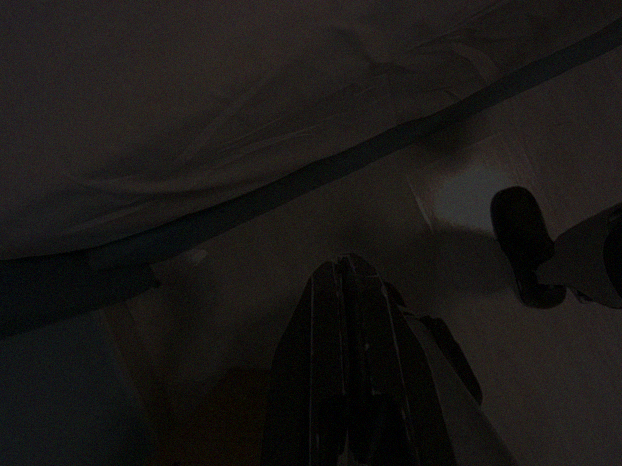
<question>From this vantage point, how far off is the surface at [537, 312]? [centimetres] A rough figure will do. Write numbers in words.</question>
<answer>Sixty-four centimetres.</answer>
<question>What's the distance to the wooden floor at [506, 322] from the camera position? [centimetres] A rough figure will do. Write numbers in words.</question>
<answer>Sixty-four centimetres.</answer>
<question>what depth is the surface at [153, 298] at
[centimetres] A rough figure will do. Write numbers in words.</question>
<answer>Seventy-five centimetres.</answer>
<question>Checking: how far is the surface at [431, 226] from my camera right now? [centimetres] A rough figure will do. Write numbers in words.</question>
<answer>Sixty-five centimetres.</answer>
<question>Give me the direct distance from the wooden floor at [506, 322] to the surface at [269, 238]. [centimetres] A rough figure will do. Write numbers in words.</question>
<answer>Forty-two centimetres.</answer>
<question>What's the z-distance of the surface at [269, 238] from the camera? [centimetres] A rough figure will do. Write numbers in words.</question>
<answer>Sixty-nine centimetres.</answer>
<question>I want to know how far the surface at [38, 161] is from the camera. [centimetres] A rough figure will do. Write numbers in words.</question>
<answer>Thirty-two centimetres.</answer>
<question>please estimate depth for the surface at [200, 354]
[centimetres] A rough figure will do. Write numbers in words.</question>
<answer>Seventy-five centimetres.</answer>
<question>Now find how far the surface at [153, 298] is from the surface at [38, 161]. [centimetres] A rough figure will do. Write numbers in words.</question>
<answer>Forty-seven centimetres.</answer>
